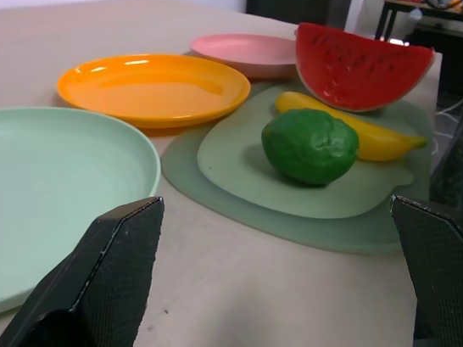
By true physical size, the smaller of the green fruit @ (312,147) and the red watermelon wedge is the green fruit.
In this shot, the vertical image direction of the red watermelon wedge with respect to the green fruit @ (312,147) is up.
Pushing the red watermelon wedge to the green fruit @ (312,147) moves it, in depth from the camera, closer
